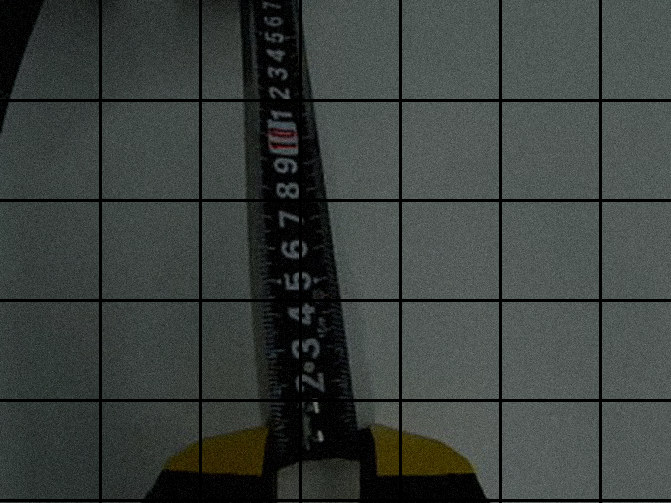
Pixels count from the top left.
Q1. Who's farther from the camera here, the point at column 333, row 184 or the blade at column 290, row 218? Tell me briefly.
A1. The point at column 333, row 184 is further away.

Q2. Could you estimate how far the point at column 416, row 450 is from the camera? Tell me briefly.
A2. About 3.8 inches from the camera.

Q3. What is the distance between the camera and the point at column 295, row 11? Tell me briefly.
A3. 6.5 inches from the camera.

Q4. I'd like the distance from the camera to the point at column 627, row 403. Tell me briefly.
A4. Roughly 5.2 inches from the viewpoint.

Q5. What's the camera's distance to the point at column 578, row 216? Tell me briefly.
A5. It's about 6.0 inches away.

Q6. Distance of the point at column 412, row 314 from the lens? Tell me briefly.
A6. About 5.6 inches.

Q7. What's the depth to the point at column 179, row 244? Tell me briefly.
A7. The camera is 5.9 inches from the point at column 179, row 244.

